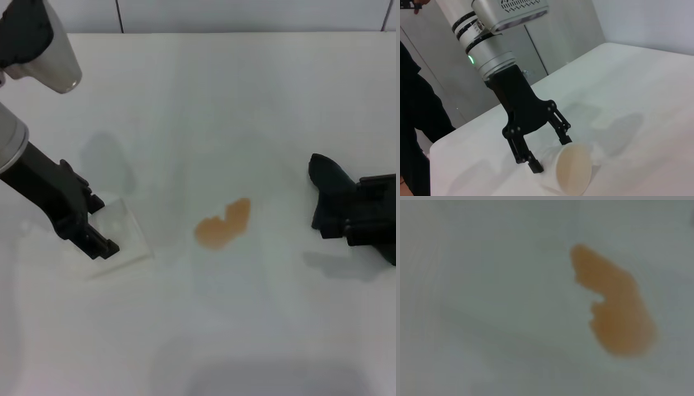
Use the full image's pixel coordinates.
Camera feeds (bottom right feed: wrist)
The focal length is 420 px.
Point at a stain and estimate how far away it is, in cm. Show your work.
Pixel: (615, 307)
Edges: (587, 247), (636, 355)
Size in pixels = sqrt((636 - 587)**2 + (355 - 247)**2) = 119 px
Real size ~ 8.3 cm
Depth = focal length * real size / size in pixels = 420 * 8.3 / 119 = 29.3 cm
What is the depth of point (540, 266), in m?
0.287
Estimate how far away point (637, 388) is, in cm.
26.5
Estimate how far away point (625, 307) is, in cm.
28.6
